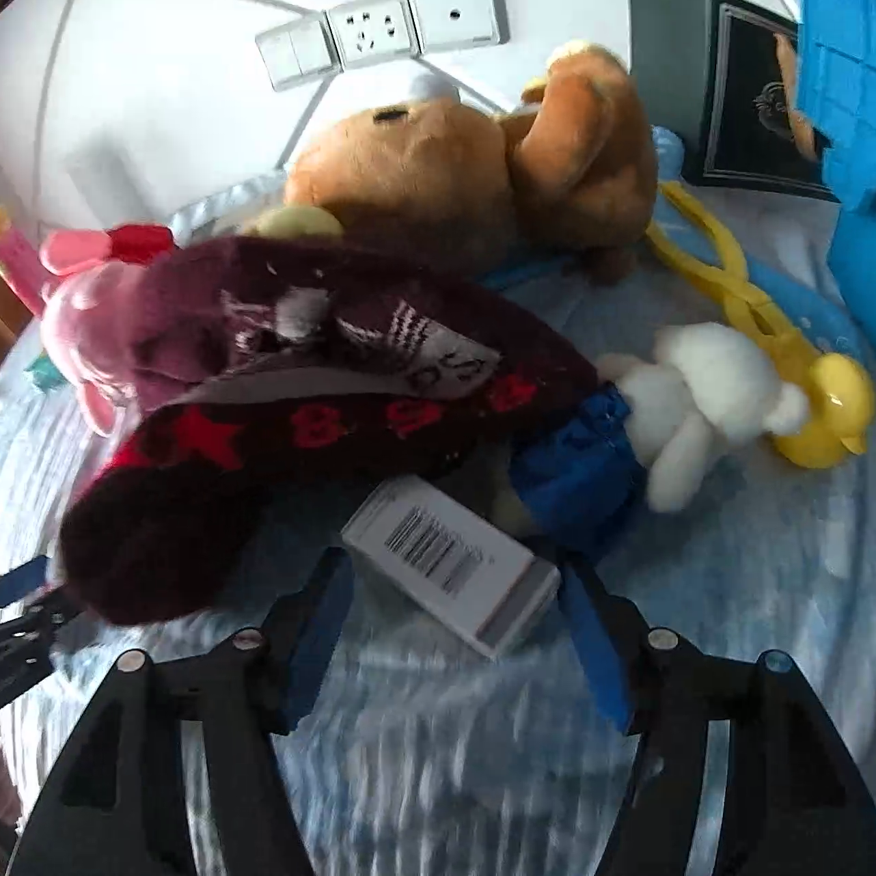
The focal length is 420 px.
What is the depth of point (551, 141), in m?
0.120
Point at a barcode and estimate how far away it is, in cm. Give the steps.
Pixel: (452, 569)
Edges: (398, 523), (469, 577)
Apparent size = sqrt((469 - 398)**2 + (577 - 523)**2) = 89 px
Physical size ~ 2.6 cm
Depth = focal length * physical size / apparent size = 420 * 2.6 / 89 = 12.3 cm
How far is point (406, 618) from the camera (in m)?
0.135
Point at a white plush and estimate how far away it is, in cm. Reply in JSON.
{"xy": [704, 397], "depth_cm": 11.5}
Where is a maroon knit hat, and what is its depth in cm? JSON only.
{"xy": [314, 397], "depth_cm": 12.0}
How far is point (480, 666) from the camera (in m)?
0.124
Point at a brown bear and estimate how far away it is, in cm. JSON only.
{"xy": [471, 166], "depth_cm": 12.6}
